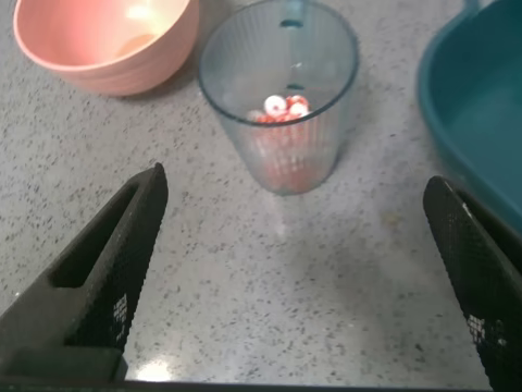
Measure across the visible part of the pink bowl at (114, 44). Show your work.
Physical size ≈ 12.5 cm
Edge pixels: (21, 47), (191, 47)
Size in pixels = 191 - 21 = 170 px
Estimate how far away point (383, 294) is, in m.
0.237
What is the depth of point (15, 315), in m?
0.070
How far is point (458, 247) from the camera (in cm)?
10.2
